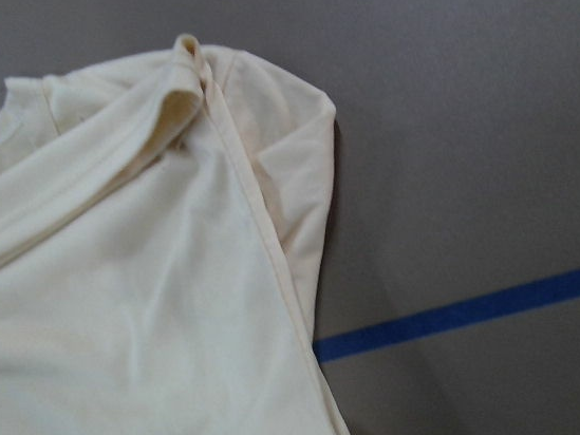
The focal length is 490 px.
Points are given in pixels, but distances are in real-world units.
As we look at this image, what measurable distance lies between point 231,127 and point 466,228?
10.9cm

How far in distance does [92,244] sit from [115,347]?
5.2 centimetres

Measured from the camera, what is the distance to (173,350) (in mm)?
230

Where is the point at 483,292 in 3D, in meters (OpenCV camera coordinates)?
(0.076, 0.030, 0.194)

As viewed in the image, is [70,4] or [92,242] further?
[70,4]

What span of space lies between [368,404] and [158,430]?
0.099 metres

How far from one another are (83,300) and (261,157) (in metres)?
0.117

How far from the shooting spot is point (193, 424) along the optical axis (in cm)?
22.5

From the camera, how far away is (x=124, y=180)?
23.5 cm

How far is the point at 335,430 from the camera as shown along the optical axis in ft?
0.680

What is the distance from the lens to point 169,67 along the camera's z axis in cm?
22.0

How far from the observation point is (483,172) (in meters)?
0.194

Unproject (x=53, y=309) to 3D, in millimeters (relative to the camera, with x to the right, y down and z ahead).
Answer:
(-120, 47, 250)

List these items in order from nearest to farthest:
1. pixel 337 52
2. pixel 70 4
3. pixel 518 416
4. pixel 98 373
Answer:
1. pixel 518 416
2. pixel 337 52
3. pixel 98 373
4. pixel 70 4

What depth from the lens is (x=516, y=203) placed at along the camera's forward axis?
0.190 metres

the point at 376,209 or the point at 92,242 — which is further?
the point at 92,242

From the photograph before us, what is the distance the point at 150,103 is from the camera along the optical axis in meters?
0.228

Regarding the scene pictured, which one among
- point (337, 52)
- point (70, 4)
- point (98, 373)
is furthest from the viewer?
point (70, 4)

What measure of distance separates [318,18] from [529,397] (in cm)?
17.9

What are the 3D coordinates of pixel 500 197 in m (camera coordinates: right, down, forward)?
(0.083, -0.008, 0.192)

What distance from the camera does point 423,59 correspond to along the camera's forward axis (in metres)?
0.203

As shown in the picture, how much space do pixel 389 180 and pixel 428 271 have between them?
41mm

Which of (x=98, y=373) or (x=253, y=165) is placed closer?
(x=253, y=165)
